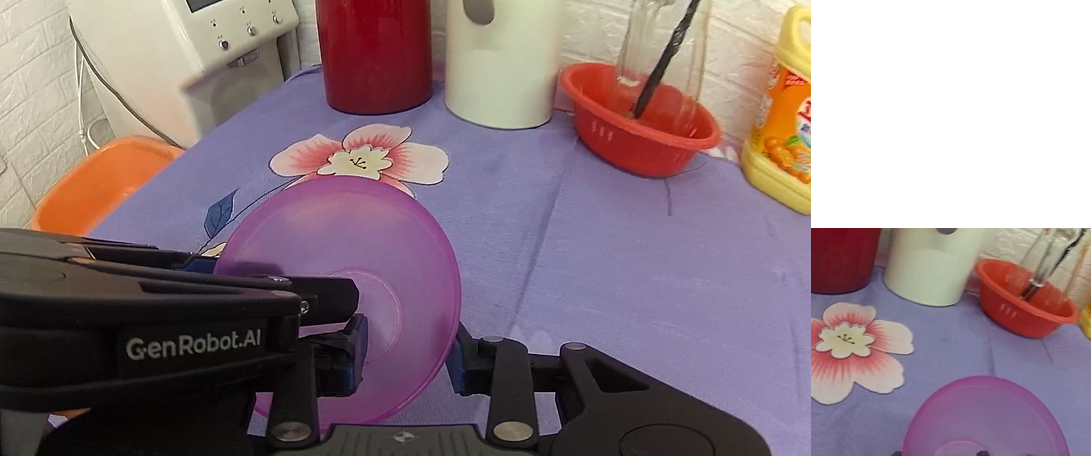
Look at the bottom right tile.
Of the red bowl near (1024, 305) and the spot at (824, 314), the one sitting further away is the red bowl near (1024, 305).
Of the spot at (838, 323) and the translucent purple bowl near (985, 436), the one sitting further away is the spot at (838, 323).
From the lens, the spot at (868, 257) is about 394 millimeters away.
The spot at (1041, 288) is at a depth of 436 millimeters.
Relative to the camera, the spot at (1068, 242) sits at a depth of 382 millimeters.
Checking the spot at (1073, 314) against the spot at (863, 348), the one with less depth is the spot at (863, 348).
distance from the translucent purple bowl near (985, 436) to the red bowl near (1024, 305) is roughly 263 millimeters
